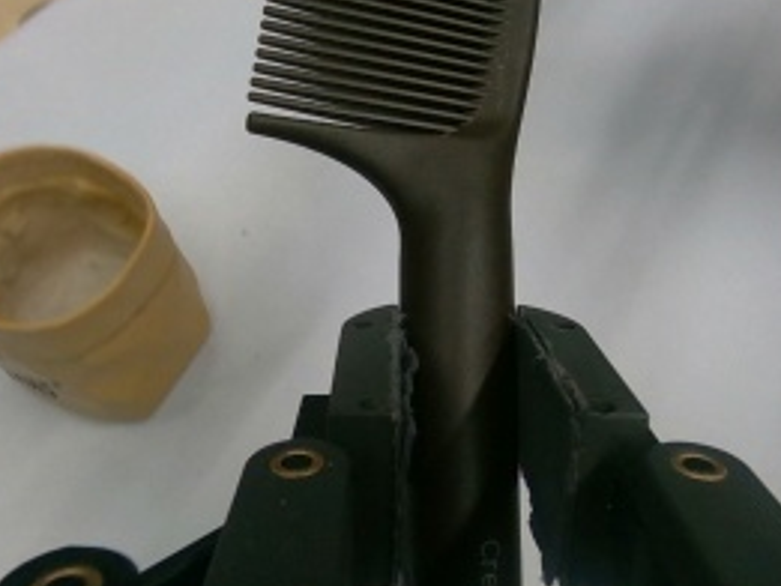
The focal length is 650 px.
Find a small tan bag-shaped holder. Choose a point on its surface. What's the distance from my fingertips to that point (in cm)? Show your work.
Where the fingertips would meet: pixel (460, 357), depth ≈ 11.2 cm
Small tan bag-shaped holder: pixel (85, 312), depth ≈ 18.7 cm
Forward = object depth − fingertip depth = 18.7 − 11.2 = 7.5 cm
Right of the fingertips ≈ -10.1 cm
Down from the fingertips ≈ -0.8 cm
Straight-line distance = √(forward² + right² + down²) = √(7.5² + (-10.1)² + (-0.8)²) = 12.6 cm
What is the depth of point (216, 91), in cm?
34.4
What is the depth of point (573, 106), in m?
0.34
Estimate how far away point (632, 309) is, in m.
0.28
